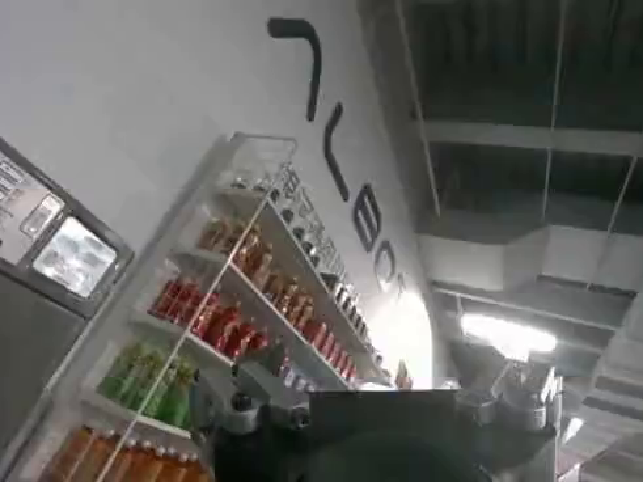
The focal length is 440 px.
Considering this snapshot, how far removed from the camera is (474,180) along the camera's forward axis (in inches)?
198.22

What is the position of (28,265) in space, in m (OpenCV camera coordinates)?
(-0.391, 0.033, 0.602)

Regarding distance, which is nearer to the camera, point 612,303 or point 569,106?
point 569,106

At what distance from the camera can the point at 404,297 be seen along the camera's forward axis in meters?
5.017

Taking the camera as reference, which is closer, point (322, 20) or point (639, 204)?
point (322, 20)

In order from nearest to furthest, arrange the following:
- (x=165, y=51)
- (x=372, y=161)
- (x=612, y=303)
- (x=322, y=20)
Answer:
1. (x=165, y=51)
2. (x=322, y=20)
3. (x=372, y=161)
4. (x=612, y=303)

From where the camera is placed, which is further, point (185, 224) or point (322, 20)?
point (322, 20)

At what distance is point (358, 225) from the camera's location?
3564 mm

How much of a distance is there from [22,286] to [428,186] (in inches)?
189.94

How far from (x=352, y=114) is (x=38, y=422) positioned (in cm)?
252.0

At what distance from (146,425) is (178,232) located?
0.756 meters

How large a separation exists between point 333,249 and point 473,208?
7.793 ft

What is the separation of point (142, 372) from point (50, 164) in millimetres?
818

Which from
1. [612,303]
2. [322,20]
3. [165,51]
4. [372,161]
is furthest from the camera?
[612,303]

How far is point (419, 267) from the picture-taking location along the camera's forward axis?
5.353m

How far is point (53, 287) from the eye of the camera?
64.0 centimetres

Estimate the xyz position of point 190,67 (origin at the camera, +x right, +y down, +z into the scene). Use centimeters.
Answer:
(-53.4, -71.1, 182.9)

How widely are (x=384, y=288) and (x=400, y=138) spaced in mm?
1490

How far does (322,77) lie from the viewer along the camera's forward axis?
270.3 centimetres

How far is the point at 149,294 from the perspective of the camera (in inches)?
70.77

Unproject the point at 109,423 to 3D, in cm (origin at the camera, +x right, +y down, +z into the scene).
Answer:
(-78.4, 67.8, 164.2)

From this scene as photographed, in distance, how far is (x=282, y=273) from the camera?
7.678 feet

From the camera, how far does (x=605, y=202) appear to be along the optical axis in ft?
14.018
